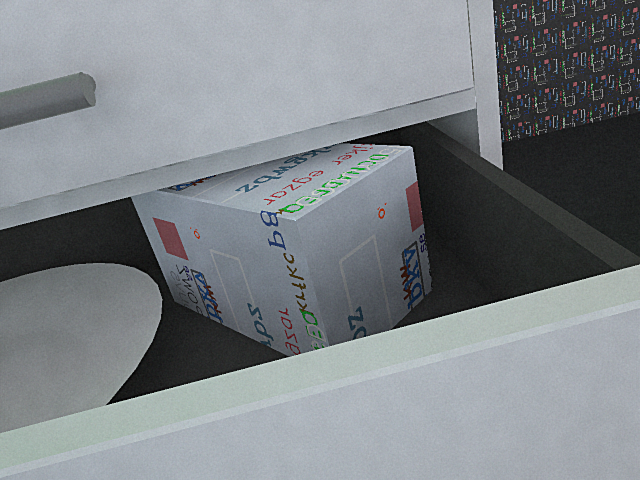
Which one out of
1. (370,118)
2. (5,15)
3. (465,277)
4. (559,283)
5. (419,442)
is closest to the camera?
(419,442)

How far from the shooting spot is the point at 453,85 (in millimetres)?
204

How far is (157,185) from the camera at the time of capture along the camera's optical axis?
0.218 metres

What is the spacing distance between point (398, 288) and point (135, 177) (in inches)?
4.86

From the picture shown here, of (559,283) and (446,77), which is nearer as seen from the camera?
(559,283)

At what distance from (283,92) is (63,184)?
9.6 centimetres

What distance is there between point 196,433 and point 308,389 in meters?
0.022

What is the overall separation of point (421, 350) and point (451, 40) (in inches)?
5.81

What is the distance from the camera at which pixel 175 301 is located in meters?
0.280

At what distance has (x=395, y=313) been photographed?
216 millimetres

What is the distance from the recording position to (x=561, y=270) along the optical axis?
0.494 ft

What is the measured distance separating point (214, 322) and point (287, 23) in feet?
0.480

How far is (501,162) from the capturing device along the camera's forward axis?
234 millimetres

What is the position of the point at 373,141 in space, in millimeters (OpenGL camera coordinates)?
(33, 61, -309)

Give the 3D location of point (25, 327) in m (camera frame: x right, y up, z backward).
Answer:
(-0.167, -0.050, -0.282)

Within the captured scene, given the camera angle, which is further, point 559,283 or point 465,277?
point 465,277

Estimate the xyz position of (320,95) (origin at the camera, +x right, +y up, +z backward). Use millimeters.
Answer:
(0, 58, -199)

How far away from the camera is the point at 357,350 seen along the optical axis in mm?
97

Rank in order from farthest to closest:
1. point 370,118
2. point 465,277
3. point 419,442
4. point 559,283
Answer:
point 465,277 → point 370,118 → point 559,283 → point 419,442

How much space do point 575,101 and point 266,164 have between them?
11.307 ft

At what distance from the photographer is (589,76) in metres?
3.078

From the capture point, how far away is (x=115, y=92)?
0.189m

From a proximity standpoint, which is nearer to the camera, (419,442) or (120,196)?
(419,442)
